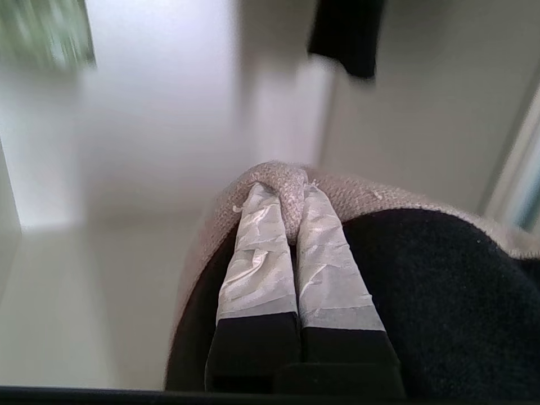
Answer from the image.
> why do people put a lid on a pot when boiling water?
it traps the heat so the water boils faster.
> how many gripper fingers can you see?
there are two gripper fingers.
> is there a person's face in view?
no, there isn't
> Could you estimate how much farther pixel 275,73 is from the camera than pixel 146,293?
About 21.9 centimeters.
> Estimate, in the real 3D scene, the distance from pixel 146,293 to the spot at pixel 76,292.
Straight line: 11.9 centimeters.
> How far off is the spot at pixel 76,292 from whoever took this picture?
Around 61.3 centimeters.
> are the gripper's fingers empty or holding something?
they're holding a pinched bit of beige fabric.
